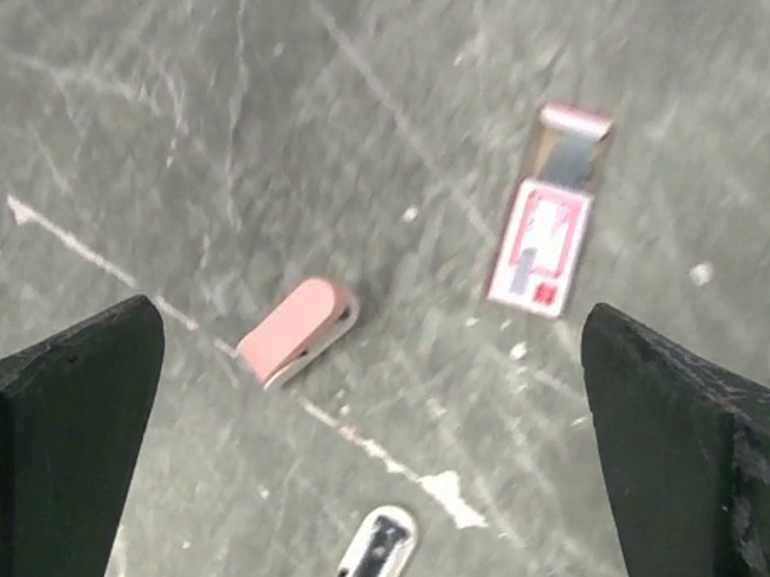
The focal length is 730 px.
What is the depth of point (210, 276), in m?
0.406
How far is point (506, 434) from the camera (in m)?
0.374
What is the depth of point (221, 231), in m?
0.412
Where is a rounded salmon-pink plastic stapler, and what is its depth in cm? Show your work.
Pixel: (308, 322)
Edges: (254, 372), (345, 287)
Apparent span = √((345 − 254)² + (372 − 287)²) = 125 px
Physical span ≈ 6.3 cm
Distance = focal length × physical span / apparent span = 730 × 6.3 / 125 = 36.8 cm
